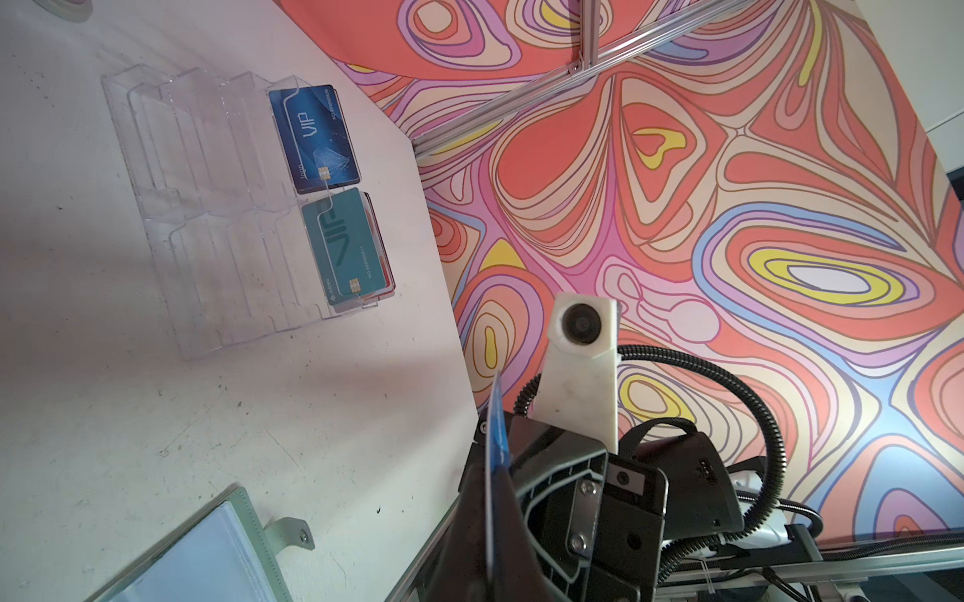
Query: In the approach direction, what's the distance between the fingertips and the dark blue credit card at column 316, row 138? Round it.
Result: approx. 27cm
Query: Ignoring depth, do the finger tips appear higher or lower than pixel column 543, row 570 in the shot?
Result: higher
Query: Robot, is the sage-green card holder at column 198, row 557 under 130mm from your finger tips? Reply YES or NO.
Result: NO
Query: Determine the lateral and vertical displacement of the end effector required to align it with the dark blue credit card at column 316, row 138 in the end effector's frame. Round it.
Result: left 15cm, up 7cm
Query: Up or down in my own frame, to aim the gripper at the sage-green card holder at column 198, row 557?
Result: down
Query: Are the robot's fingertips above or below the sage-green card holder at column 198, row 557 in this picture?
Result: above
